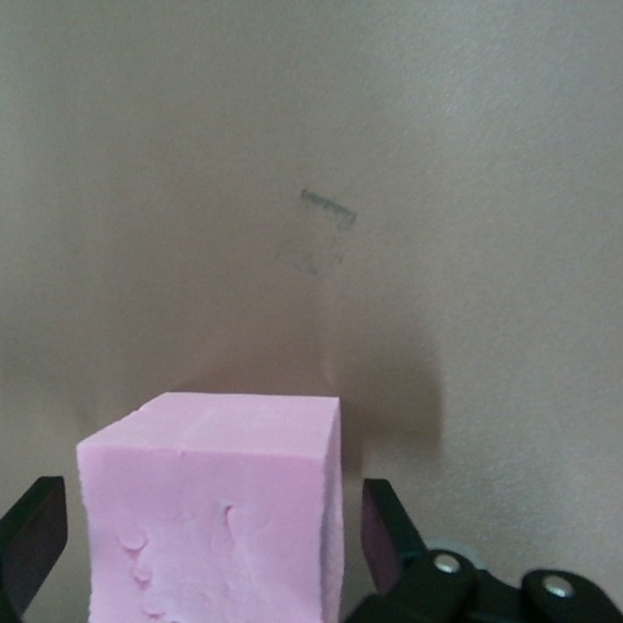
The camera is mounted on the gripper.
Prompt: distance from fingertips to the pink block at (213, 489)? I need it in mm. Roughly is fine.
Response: 53

